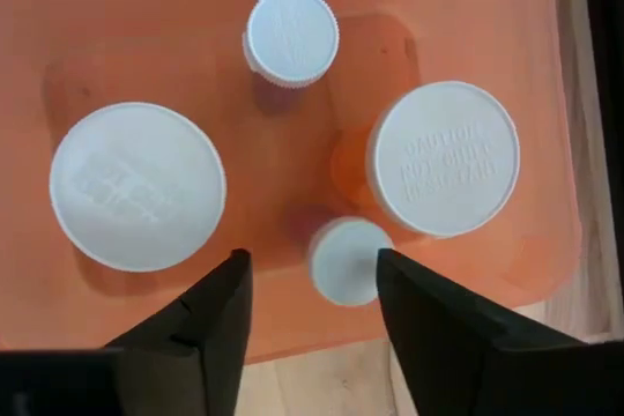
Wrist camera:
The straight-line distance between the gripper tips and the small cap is 0.7 centimeters.
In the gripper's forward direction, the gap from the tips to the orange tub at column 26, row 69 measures 6.7 centimeters.
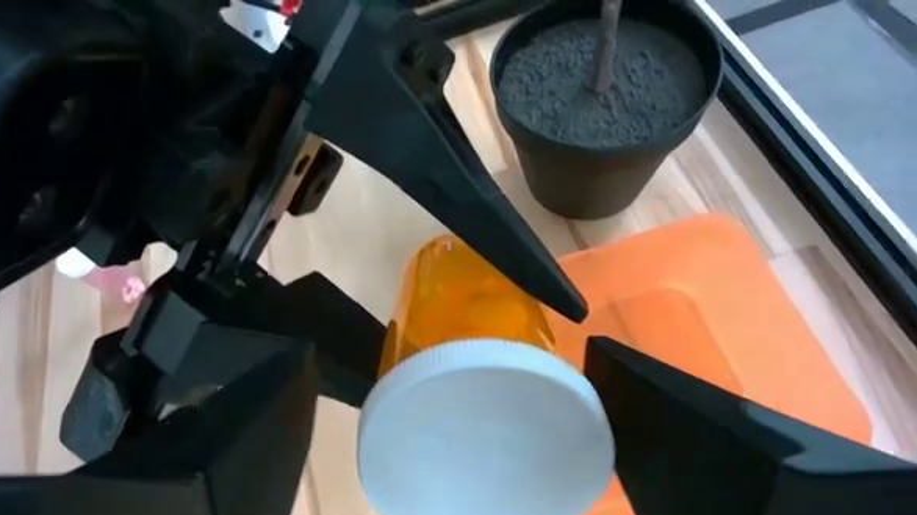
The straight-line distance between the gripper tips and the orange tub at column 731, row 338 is 24.9 centimeters.
